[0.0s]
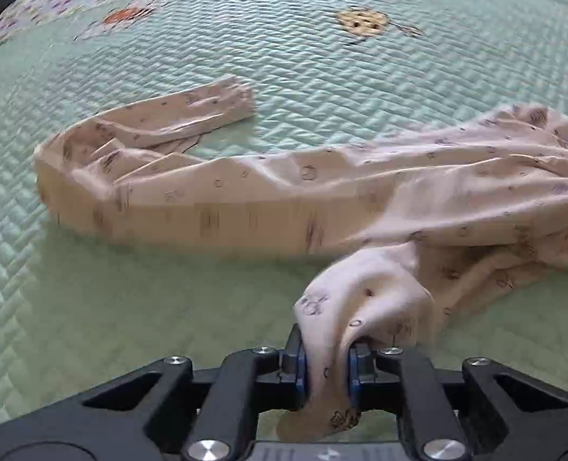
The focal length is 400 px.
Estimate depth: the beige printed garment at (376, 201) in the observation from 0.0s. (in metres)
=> ~0.209 metres
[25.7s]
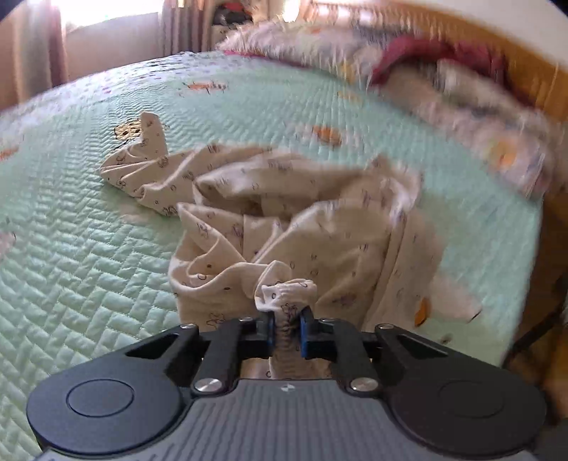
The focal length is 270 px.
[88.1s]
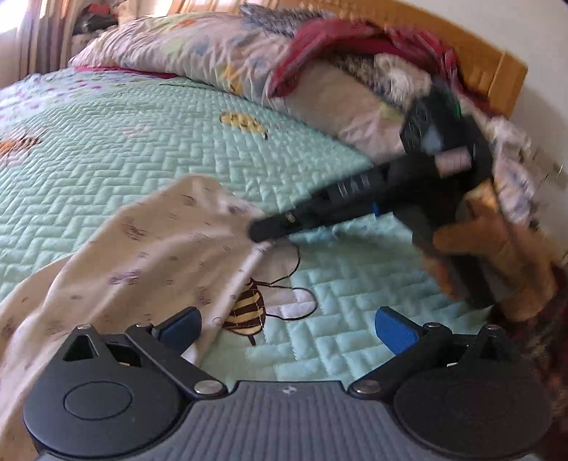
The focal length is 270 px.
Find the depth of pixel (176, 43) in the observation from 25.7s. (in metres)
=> ~1.627 metres
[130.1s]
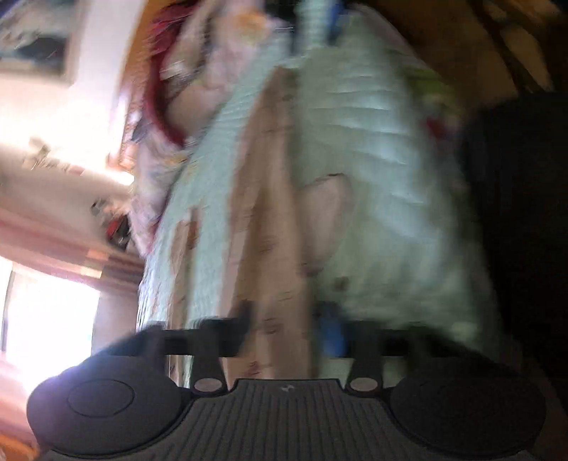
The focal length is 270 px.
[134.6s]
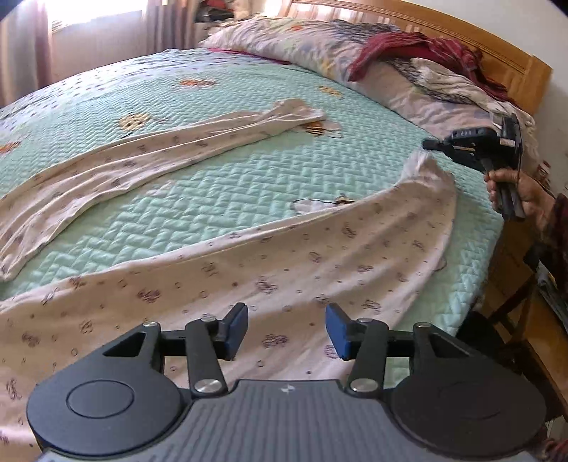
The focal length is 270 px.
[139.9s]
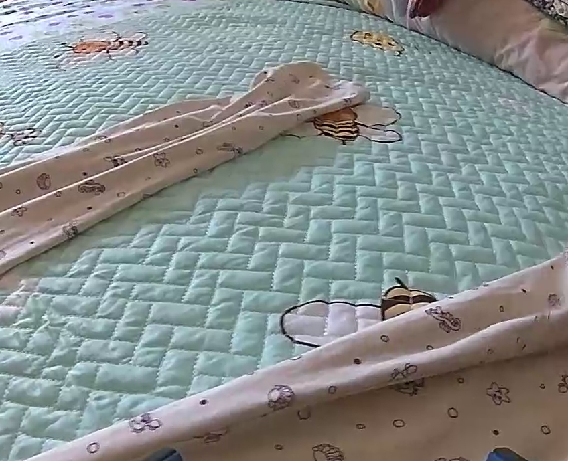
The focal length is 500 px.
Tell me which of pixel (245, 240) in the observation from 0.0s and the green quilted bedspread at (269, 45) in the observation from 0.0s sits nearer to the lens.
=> pixel (245, 240) in the observation from 0.0s
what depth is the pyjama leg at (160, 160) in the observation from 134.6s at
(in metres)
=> ~0.318 metres
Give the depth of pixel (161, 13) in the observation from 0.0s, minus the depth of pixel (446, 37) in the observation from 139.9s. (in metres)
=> -0.192 metres
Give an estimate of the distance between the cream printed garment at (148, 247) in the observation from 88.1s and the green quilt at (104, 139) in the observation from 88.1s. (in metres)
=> ~0.247 metres
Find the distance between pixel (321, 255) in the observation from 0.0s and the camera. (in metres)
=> ~0.214 metres
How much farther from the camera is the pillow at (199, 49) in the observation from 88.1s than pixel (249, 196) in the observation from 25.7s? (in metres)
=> 0.329 metres
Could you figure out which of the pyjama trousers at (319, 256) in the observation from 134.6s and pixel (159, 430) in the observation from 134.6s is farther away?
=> the pyjama trousers at (319, 256) in the observation from 134.6s
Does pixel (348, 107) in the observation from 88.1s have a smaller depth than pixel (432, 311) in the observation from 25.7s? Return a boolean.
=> false
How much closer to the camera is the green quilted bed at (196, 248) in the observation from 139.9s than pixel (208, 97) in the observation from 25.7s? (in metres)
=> 0.233 metres
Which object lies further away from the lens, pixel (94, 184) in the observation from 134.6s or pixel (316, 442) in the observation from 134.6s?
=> pixel (94, 184) in the observation from 134.6s
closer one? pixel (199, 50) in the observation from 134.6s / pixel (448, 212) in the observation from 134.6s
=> pixel (448, 212) in the observation from 134.6s
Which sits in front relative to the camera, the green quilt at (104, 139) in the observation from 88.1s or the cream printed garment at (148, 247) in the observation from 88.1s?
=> the cream printed garment
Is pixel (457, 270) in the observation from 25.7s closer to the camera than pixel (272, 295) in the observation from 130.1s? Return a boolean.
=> false
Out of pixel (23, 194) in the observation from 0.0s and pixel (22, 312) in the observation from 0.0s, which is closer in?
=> pixel (22, 312) in the observation from 0.0s
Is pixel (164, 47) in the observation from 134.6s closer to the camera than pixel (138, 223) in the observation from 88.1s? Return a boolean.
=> false
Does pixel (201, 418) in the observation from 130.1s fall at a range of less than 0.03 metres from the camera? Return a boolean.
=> false
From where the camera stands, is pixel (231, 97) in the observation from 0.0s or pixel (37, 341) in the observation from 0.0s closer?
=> pixel (37, 341) in the observation from 0.0s
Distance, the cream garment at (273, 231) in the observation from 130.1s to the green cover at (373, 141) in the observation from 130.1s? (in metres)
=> ~0.099 metres
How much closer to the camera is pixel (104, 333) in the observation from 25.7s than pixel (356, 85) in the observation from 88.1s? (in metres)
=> 0.315 metres
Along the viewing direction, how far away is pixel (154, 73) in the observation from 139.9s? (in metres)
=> ~0.551 metres
